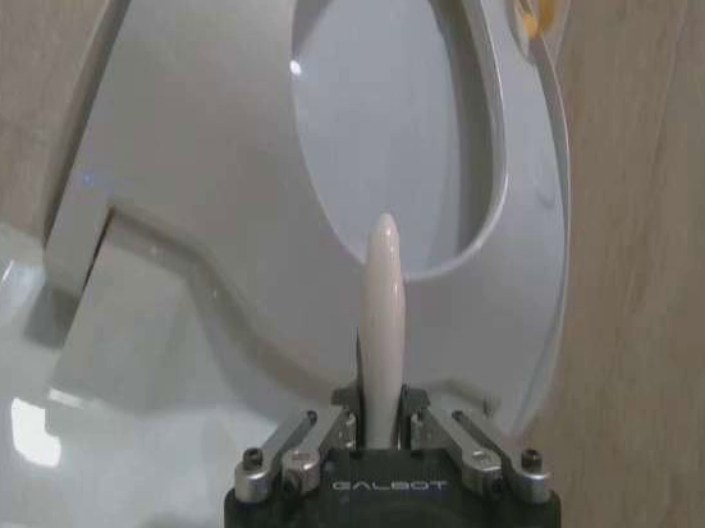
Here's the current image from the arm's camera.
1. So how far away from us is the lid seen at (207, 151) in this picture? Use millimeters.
Close to 258 mm.
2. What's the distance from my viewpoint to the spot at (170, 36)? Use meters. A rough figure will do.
The camera is 0.25 m from the spot at (170, 36).
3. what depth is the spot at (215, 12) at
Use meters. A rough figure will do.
I'd say 0.26 m.
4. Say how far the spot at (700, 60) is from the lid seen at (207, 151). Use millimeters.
769 mm
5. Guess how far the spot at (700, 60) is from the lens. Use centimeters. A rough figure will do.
The camera is 64 cm from the spot at (700, 60).
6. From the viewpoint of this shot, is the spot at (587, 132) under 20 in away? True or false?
false
